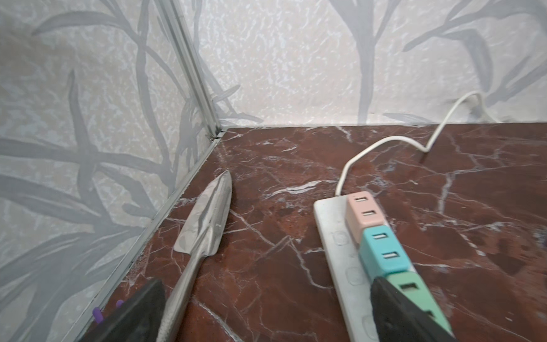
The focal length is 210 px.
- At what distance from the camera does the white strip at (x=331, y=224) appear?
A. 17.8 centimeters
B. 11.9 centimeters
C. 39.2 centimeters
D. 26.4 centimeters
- D.
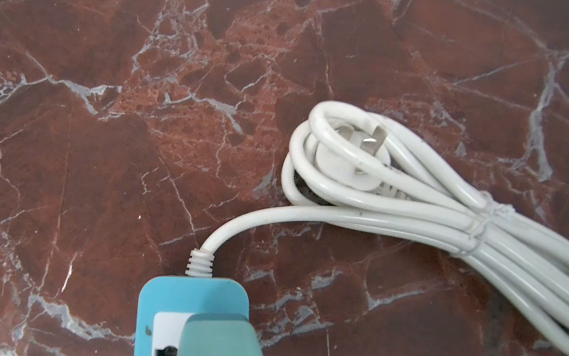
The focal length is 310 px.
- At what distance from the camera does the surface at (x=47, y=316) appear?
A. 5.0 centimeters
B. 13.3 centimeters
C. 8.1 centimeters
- B.
